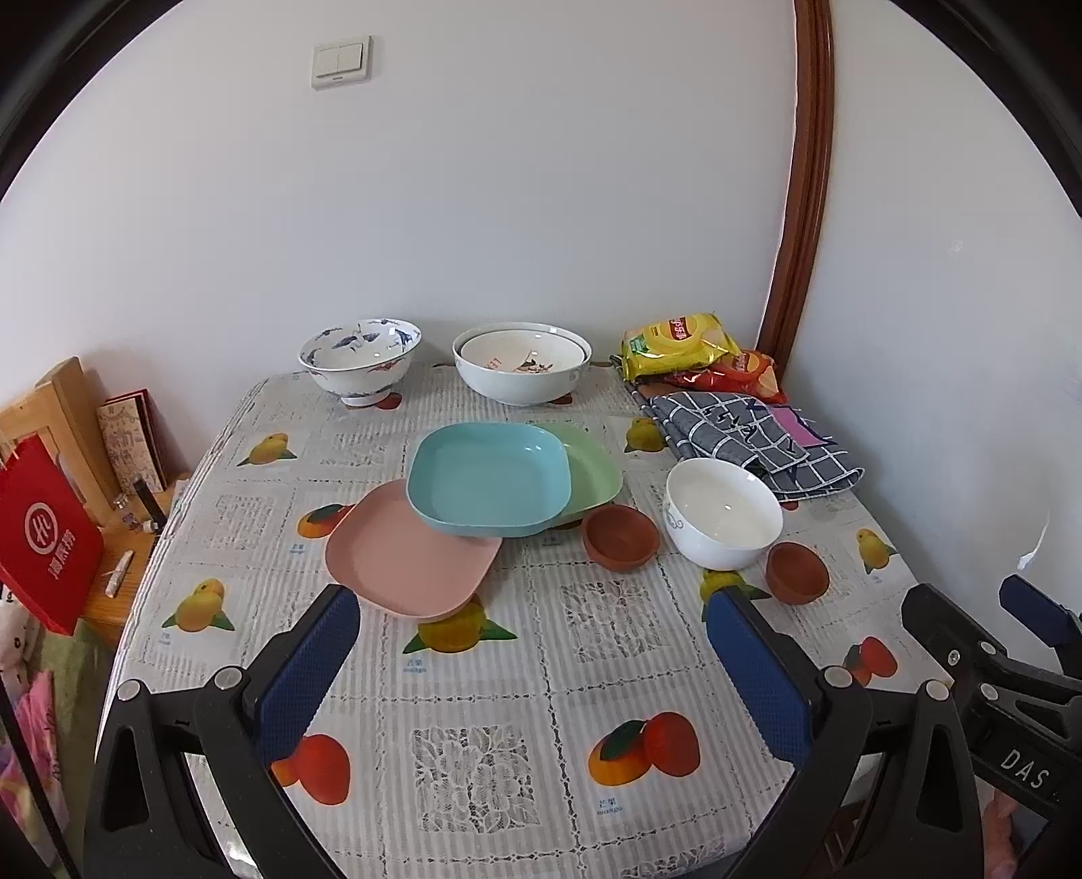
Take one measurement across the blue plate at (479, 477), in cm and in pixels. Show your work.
Physical size ≈ 14.4 cm
Edge pixels: (408, 479), (570, 479)
Size in the image = 570 - 408 = 162 px
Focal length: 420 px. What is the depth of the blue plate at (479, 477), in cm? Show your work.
Depth = focal length * physical size / size in the image = 420 * 14.4 / 162 = 37.3 cm
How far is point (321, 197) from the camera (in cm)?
47.1
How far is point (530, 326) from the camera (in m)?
0.639
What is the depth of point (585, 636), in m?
0.309
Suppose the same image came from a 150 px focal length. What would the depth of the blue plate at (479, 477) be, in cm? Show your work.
Depth = focal length * physical size / size in the image = 150 * 14.4 / 162 = 13.3 cm
